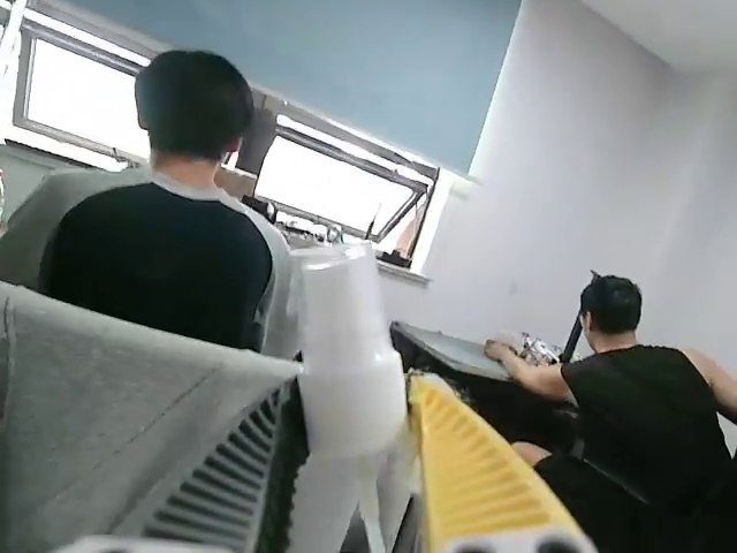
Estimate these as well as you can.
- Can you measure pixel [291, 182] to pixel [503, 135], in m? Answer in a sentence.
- Taking depth into account, pixel [291, 182] and pixel [503, 135] are 1.01 meters apart.
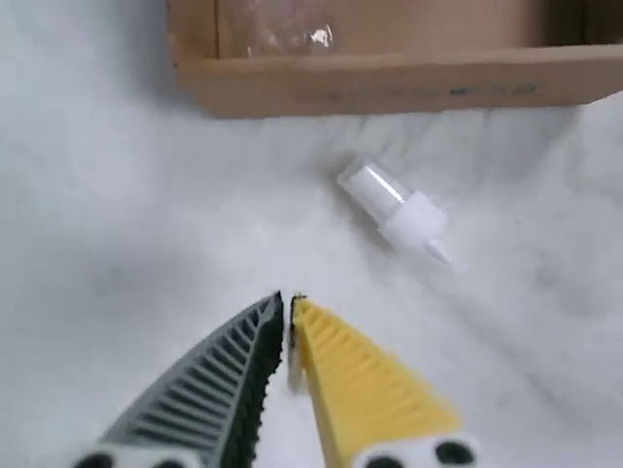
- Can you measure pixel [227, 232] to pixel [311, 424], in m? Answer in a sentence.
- Taking depth into account, pixel [227, 232] and pixel [311, 424] are 0.09 meters apart.
